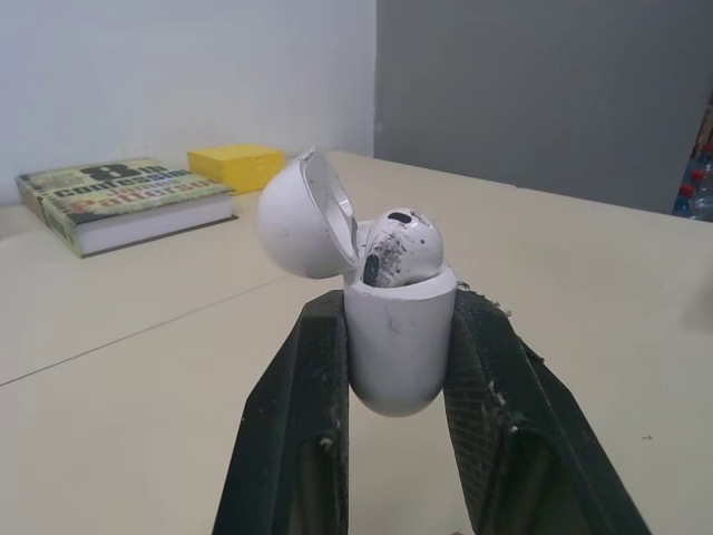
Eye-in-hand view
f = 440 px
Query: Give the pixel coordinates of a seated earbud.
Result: 400,249
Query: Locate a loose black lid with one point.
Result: not found
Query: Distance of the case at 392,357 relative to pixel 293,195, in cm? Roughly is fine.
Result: 3 cm
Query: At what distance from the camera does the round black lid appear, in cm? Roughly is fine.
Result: not in this picture
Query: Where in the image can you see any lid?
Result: 295,217
